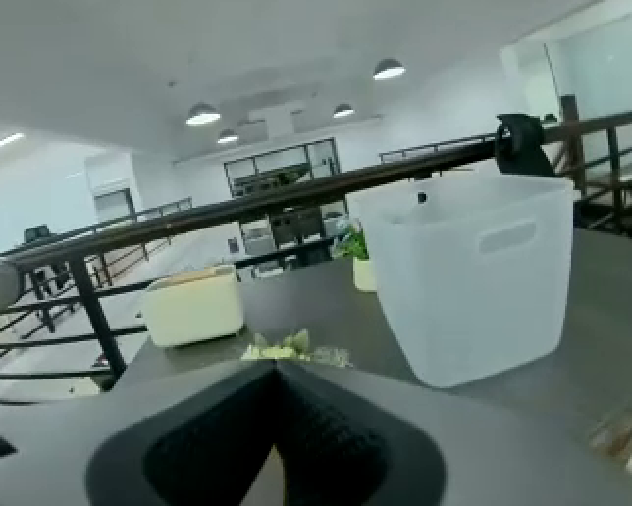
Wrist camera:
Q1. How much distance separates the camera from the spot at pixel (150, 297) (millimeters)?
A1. The spot at pixel (150, 297) sits about 557 mm away.

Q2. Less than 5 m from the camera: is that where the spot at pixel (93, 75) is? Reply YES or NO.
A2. YES

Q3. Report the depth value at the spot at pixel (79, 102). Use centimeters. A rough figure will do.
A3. About 249 cm from the camera.

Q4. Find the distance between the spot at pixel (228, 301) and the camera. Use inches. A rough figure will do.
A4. It's about 23 in away.

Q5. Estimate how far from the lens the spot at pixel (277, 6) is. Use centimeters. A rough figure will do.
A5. 301 cm or so.

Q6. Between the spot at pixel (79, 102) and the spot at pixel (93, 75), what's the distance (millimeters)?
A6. Roughly 428 mm in a straight line.

